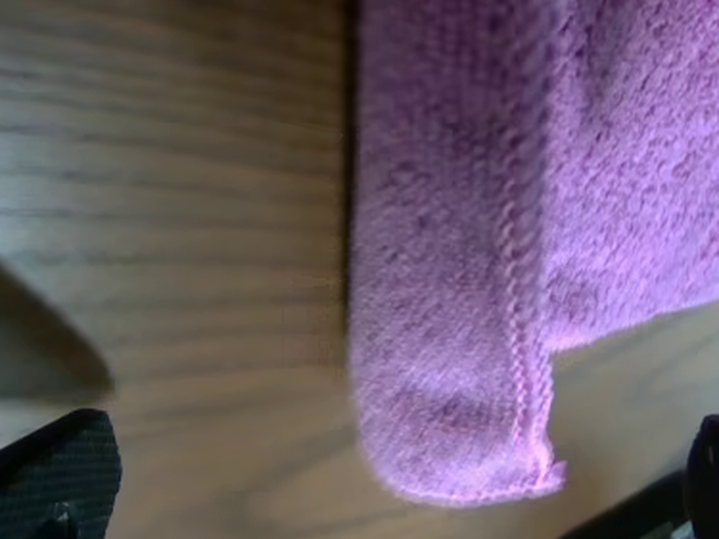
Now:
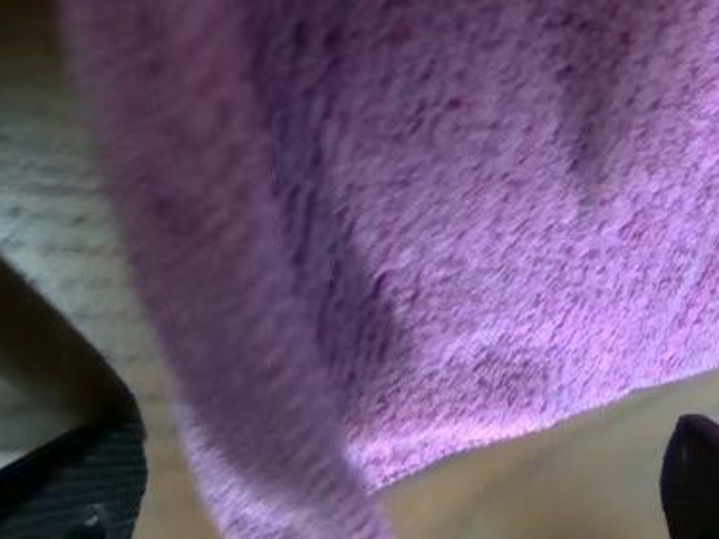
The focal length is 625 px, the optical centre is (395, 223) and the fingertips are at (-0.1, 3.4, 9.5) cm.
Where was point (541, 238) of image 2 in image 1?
[615, 173]
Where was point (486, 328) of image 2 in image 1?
[563, 250]
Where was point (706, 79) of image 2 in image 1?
out of view
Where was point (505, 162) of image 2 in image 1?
[605, 105]
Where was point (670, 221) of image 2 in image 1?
[713, 162]
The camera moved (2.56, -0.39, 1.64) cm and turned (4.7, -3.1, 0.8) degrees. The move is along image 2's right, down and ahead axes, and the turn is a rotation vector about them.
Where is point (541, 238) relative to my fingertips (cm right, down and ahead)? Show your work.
Match in image 1: (615, 173)
Lens distortion: small
Without the rotation = (615, 173) rotated by (-4.7, 3.1, -0.8) degrees = (653, 221)
Shift in x = 653 - 541 = 112 px
Pixels from centre = 653 - 395 = 258 px
Depth = (focal length * move right - pixels from centre * move ahead) / shift = (625 * 2.56 - 258 * 1.64) / 112 = (1600 - 423.12) / 112 = 1176.88 / 112 = 10.5 cm
Right of the camera = (x - centre x) * depth / focal length = (541 - 395) * 10.5 / 625 = 2.5 cm
Down from the camera = (y - centre y) * depth / focal length = (238 - 223) * 10.5 / 625 = 0.3 cm
From the fingertips = (right, down, depth) - fingertips = (2.5, 0.3, 10.5) - (-0.1, 3.4, 9.5) = (2.6, -3.1, 1.0) cm
Would the fingertips close on that exact spot? no
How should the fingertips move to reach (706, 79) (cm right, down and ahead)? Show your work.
Match in image 1: out of view, so can't triangulate
Depth by eye: about 11.3 cm
Right of the camera = (x - centre x) * depth / focal length = (706 - 395) * 11.3 / 625 = 5.6 cm
Down from the camera = (y - centre y) * depth / focal length = (79 - 223) * 11.3 / 625 = -2.6 cm
From the fingertips = (right, down, depth) - fingertips = (5.6, -2.6, 11.3) - (-0.1, 3.4, 9.5) = (5.7, -6.0, 1.8) cm
Would the fingertips close on that exact spot? no
